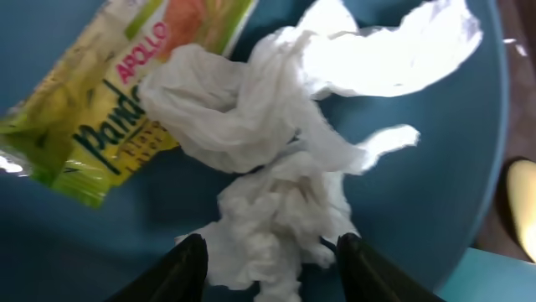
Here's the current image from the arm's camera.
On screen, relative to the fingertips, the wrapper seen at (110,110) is higher.
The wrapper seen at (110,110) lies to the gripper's left.
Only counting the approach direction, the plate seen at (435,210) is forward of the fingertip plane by 8 mm.
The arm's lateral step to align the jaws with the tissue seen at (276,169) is 3 mm to the right.
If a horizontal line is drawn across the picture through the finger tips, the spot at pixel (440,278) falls below it.
